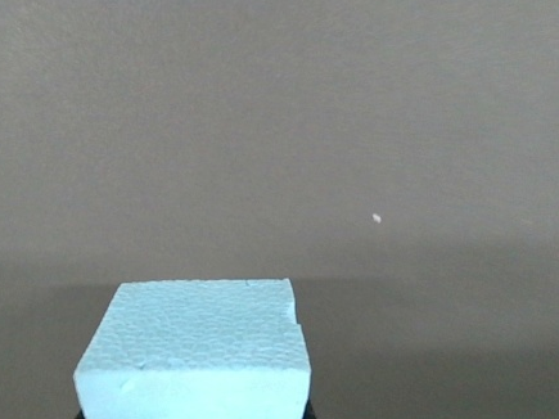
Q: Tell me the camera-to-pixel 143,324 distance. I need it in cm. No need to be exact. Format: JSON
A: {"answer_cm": 13}
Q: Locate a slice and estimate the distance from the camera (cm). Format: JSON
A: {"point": null, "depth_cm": null}
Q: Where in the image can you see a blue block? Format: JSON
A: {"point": [194, 363]}
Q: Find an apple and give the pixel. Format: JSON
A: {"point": null}
